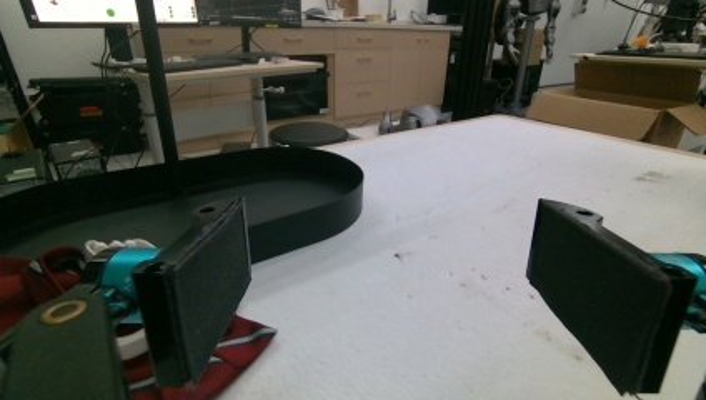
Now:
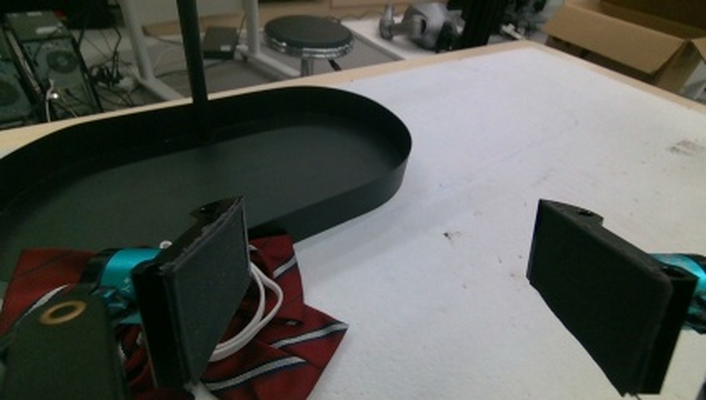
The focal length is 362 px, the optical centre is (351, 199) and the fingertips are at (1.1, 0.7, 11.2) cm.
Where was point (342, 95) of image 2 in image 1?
[306, 153]
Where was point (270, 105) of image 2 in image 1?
[241, 166]
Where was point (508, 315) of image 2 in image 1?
[455, 320]
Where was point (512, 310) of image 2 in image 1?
[459, 315]
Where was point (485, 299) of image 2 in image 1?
[431, 306]
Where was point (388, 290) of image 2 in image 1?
[328, 302]
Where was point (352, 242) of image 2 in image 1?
[299, 265]
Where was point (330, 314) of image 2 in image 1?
[261, 322]
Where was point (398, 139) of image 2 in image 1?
[351, 176]
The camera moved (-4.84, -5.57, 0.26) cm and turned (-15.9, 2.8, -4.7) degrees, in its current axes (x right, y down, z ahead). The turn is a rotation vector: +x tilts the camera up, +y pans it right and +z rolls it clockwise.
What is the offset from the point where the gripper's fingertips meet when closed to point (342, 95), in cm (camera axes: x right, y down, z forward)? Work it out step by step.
In image 1: (306, 153)
Lens distortion: small
Without the rotation = (306, 153) rotated by (15.9, -2.8, 4.7) degrees = (292, 39)
Parallax in y = 39 − 95 = -56 px
Pixels from centre = 39 − 199 = -160 px
Depth = (focal length × move down − pixels from centre × move ahead) ÷ parallax = (362 × (-5.57) − (-160) × 0.26) ÷ (-56) = (-2016.34 − (-41.6)) ÷ (-56) = -1974.74 ÷ (-56) = 35.3 cm
Right of the camera = (x − centre x) × depth ÷ focal length = (342 − 351) × 35.3 ÷ 362 = -0.9 cm
Down from the camera = (y − centre y) × depth ÷ focal length = (95 − 199) × 35.3 ÷ 362 = -10.1 cm
From the fingertips = (right, down, depth) − fingertips = (-0.9, -10.1, 35.3) − (1.1, 0.7, 11.2) = (-2.0, -10.8, 24.1) cm
Between the fingers? no
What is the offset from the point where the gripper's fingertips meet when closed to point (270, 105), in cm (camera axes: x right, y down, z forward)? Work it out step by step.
In image 1: (241, 166)
Lens distortion: small
Without the rotation = (241, 166) rotated by (15.9, -2.8, 4.7) degrees = (220, 47)
Parallax in y = 47 − 105 = -58 px
Pixels from centre = 47 − 199 = -152 px
Depth = (focal length × move down − pixels from centre × move ahead) ÷ parallax = (362 × (-5.57) − (-152) × 0.26) ÷ (-58) = (-2016.34 − (-39.52)) ÷ (-58) = -1976.82 ÷ (-58) = 34.1 cm
Right of the camera = (x − centre x) × depth ÷ focal length = (270 − 351) × 34.1 ÷ 362 = -7.6 cm
Down from the camera = (y − centre y) × depth ÷ focal length = (105 − 199) × 34.1 ÷ 362 = -8.9 cm
From the fingertips = (right, down, depth) − fingertips = (-7.6, -8.9, 34.1) − (1.1, 0.7, 11.2) = (-8.7, -9.6, 22.9) cm
Between the fingers? no
